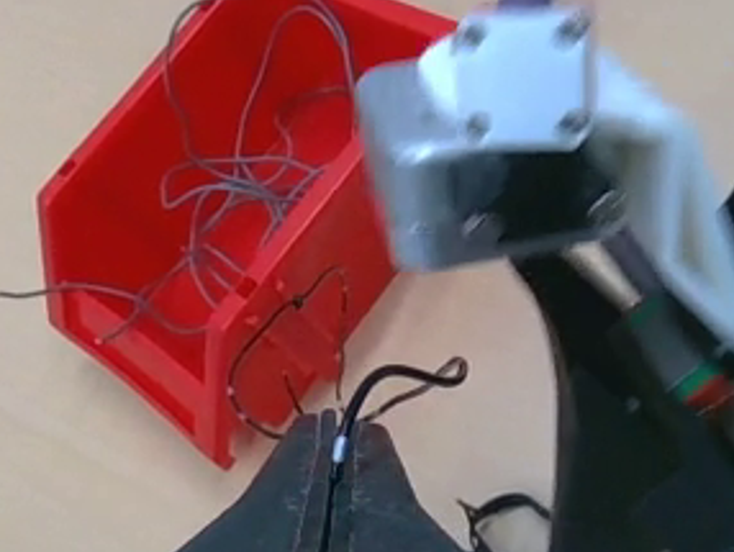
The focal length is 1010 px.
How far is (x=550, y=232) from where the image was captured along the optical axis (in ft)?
0.547

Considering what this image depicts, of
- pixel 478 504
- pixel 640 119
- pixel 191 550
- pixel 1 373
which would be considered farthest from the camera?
pixel 1 373

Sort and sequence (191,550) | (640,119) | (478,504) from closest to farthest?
(191,550), (640,119), (478,504)

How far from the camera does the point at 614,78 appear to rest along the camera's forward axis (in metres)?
0.157

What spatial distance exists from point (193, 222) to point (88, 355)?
0.081m

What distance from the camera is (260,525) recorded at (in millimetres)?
99

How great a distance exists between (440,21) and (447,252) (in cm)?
22.6

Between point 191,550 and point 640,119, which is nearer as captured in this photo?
point 191,550

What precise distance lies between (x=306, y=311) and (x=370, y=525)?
274 mm

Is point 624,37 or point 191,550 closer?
point 191,550

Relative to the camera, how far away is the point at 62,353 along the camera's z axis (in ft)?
1.538

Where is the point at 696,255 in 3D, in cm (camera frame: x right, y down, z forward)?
(5.5, -0.3, 16.8)

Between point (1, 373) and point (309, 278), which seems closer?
point (309, 278)

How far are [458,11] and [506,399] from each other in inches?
7.81

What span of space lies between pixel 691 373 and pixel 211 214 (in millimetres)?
311

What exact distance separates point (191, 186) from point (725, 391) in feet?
1.021

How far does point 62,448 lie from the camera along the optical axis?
0.442 m

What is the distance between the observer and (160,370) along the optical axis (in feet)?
1.297

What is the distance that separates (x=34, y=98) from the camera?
1.852 ft

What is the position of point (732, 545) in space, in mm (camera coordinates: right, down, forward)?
(59, 43, 158)

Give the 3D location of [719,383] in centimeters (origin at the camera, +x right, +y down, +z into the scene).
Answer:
(6.1, 1.9, 17.1)

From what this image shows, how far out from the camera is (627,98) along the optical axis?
6.15 inches

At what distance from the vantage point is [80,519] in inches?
16.57
